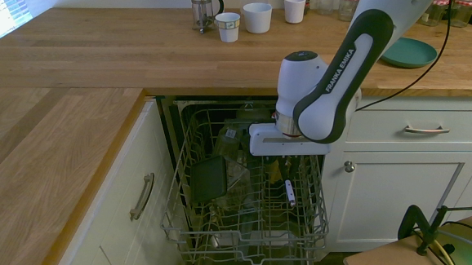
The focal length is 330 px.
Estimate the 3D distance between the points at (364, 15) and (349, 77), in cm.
9.7
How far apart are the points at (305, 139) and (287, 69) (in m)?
0.193
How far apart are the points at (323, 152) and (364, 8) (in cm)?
37.7
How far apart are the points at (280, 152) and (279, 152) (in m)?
0.002
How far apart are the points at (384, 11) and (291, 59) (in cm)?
21.0
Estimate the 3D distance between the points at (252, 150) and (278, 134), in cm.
7.4
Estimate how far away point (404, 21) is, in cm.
50.2
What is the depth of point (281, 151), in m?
0.782
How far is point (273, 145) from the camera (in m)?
0.772
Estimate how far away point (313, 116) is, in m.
0.578
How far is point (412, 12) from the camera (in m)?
0.500
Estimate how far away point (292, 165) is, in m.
0.817
